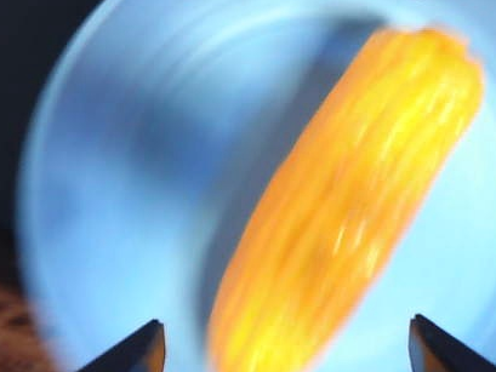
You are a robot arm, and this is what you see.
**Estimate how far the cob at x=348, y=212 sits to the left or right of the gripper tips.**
For the cob at x=348, y=212: 2.0 centimetres right.

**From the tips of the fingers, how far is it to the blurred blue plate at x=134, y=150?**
13.3 centimetres in a straight line.

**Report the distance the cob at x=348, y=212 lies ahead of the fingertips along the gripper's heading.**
7.9 centimetres along the approach axis.

